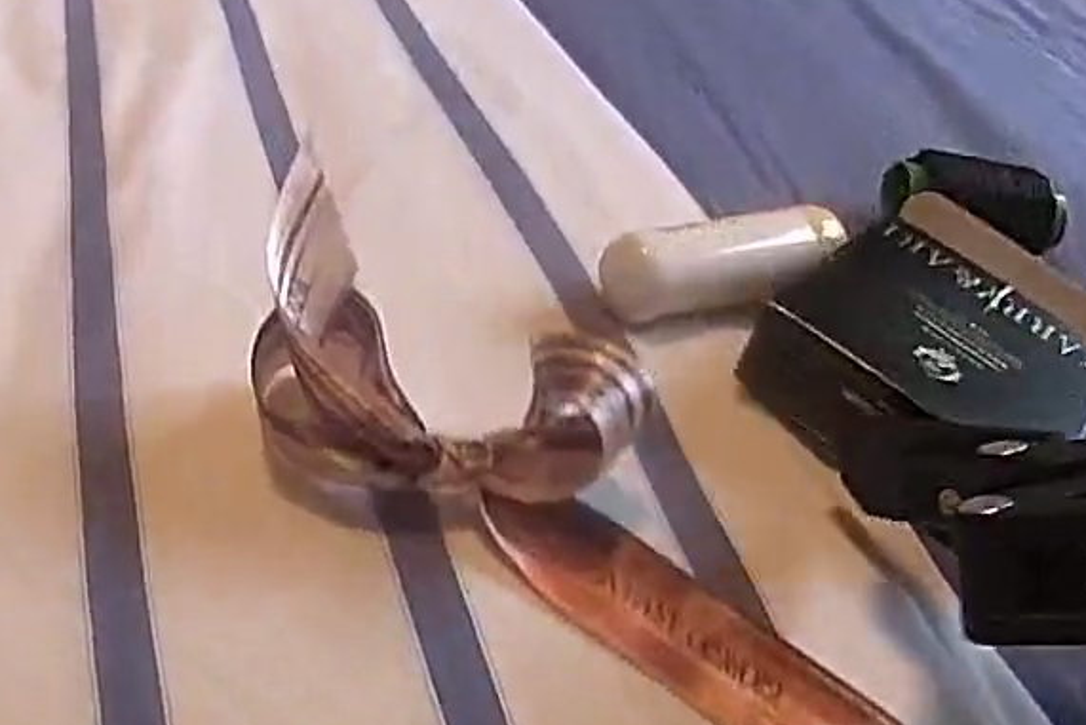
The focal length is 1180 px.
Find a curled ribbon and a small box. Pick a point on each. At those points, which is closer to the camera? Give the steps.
Curled ribbon: pixel (341, 429), depth: about 20.0 cm
Small box: pixel (932, 316), depth: about 23.7 cm
Comparison: 20.0 < 23.7
Closer: curled ribbon
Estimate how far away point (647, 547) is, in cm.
20.9
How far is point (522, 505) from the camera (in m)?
0.212
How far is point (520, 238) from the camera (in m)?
0.274
